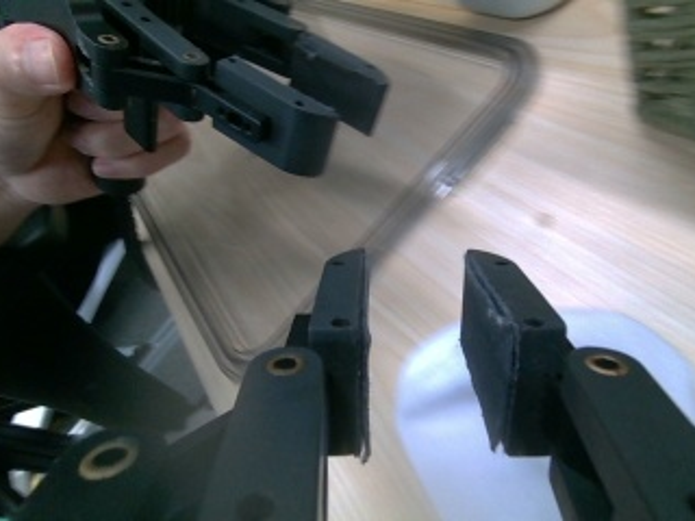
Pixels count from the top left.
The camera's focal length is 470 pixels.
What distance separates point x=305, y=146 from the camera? Somewhere near 14.4 cm.
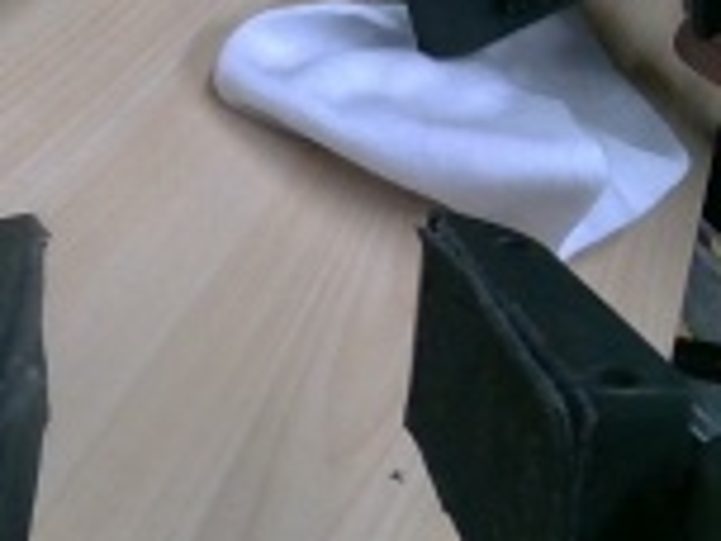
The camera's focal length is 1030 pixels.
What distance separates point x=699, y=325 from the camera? Somewhere near 164.3 cm.
